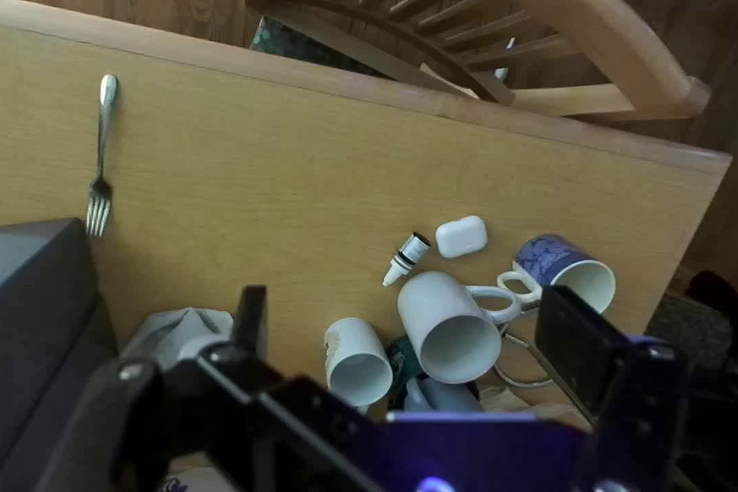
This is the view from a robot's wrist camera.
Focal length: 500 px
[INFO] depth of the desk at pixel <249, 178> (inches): 21.5
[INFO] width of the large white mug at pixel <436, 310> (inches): 4.3
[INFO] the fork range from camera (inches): 20.1
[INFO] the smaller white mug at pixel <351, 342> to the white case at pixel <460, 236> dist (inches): 6.9
